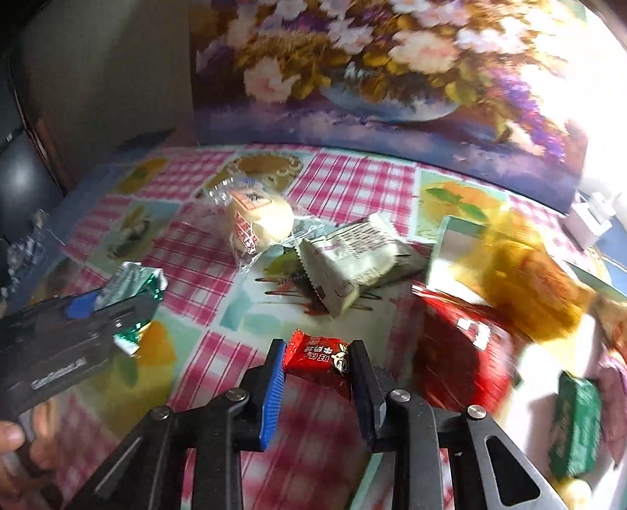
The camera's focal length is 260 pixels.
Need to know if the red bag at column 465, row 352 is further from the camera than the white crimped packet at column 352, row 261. nope
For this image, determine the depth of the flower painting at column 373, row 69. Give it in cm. 24.0
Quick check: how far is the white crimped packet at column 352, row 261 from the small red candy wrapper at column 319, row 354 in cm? 7.9
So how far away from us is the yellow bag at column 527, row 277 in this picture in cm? 10.2
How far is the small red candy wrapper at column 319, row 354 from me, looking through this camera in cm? 11.2
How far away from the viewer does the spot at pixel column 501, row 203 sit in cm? 23.2
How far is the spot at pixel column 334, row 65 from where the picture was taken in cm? 25.4
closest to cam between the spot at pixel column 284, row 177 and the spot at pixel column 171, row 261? spot at pixel column 171, row 261
